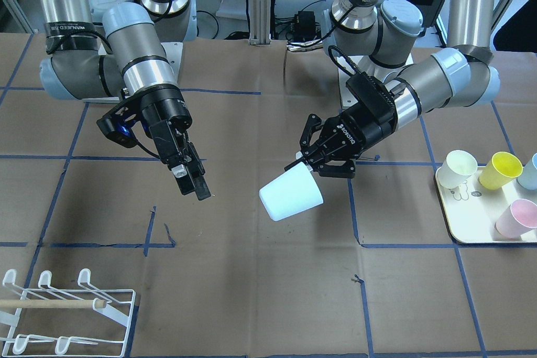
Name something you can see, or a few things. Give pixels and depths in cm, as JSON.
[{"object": "white wire cup rack", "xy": [29, 346], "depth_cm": 71.5}]
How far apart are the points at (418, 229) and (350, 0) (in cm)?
56.5
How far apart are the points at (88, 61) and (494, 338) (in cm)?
96.6
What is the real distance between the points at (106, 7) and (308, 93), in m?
0.566
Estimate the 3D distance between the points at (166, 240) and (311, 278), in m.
0.344
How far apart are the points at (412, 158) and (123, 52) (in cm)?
74.9
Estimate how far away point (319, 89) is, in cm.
110.1
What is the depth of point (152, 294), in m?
0.790
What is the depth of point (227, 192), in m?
0.916
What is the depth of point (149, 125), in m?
0.548
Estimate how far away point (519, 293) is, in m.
0.830
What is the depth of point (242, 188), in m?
0.932
